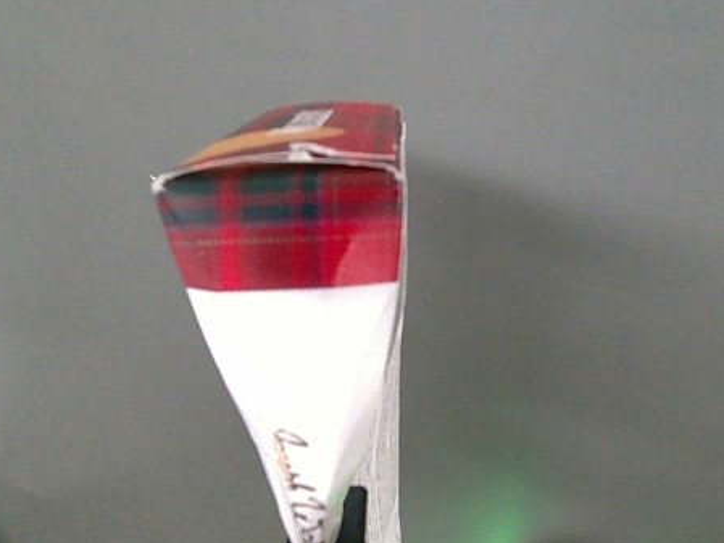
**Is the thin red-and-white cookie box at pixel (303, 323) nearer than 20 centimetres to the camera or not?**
Yes

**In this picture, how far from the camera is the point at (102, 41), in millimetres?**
About 479 millimetres from the camera.

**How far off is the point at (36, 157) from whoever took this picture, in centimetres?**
Maybe 52.9 centimetres.

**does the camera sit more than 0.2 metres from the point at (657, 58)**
Yes

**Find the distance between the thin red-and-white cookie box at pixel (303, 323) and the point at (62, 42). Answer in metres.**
~0.462 metres

